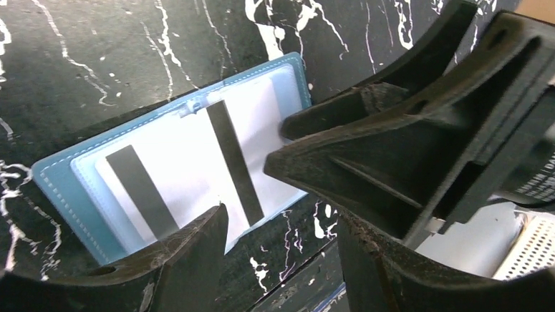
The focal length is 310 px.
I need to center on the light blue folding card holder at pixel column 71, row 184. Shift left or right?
left

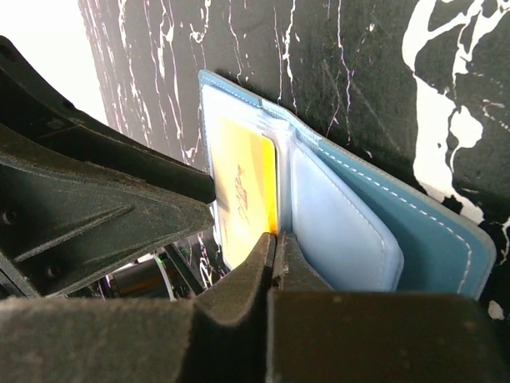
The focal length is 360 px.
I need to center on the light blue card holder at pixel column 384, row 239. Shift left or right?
right

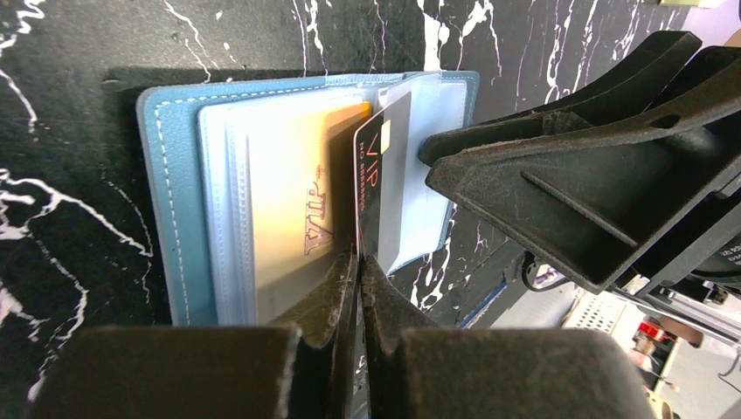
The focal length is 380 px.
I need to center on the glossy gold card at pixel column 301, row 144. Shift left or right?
left

